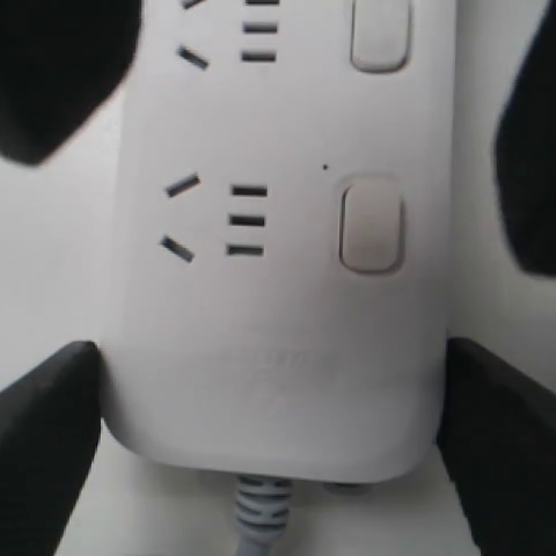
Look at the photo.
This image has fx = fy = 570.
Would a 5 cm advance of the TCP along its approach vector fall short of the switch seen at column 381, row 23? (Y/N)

N.

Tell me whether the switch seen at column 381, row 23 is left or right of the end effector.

Horizontally, the switch seen at column 381, row 23 is offset from the gripper to the right.

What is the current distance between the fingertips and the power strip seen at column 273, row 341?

From the fingertips, the distance to the power strip seen at column 273, row 341 comes to 0.017 m.

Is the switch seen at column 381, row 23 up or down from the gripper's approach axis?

In the gripper's own frame, pointing straight at the switch seen at column 381, row 23 requires the gripper to move up.

